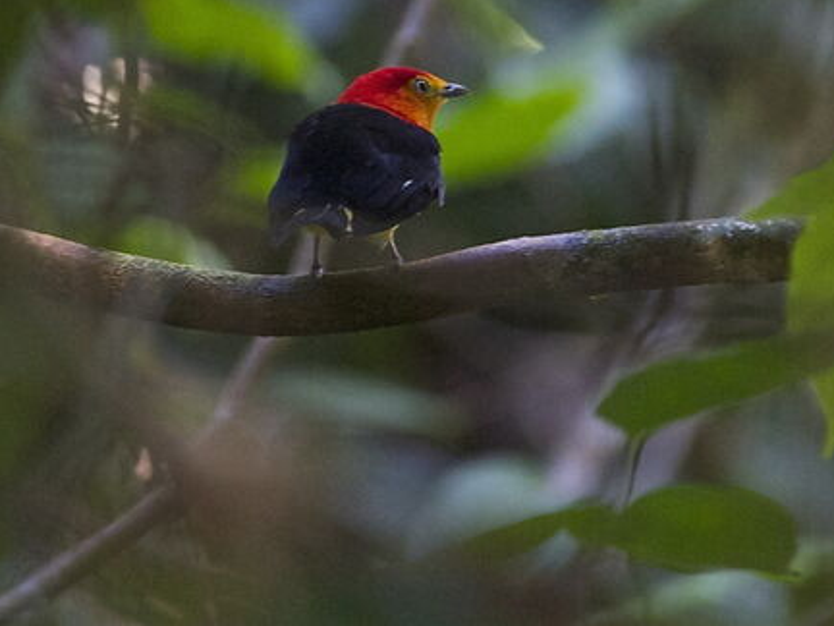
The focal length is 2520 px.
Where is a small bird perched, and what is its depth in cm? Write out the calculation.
Location: (363, 161)
Edge pixels: (277, 244), (441, 80)
Apparent size = √((441 - 277)² + (244 - 80)²) = 232 px
True size ≈ 9.2 cm
Depth = focal length × true size / apparent size = 2520 × 9.2 / 232 = 99.9 cm
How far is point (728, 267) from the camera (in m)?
0.808
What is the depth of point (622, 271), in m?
0.805
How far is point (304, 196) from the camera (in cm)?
96.0
